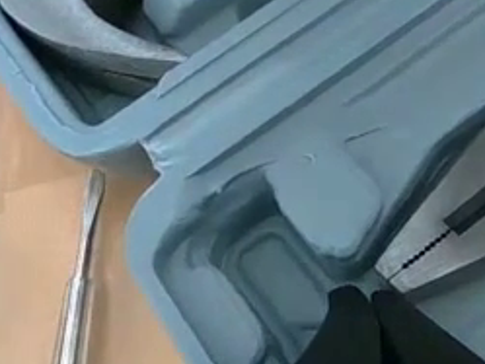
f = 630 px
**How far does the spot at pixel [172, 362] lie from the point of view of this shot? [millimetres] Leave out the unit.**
124

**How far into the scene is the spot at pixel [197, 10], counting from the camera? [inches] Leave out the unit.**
5.2

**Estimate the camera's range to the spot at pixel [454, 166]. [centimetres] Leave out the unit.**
10.5

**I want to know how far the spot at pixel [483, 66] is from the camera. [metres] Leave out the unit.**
0.110

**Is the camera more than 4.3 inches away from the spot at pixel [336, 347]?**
nope

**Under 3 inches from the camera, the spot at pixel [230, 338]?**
nope

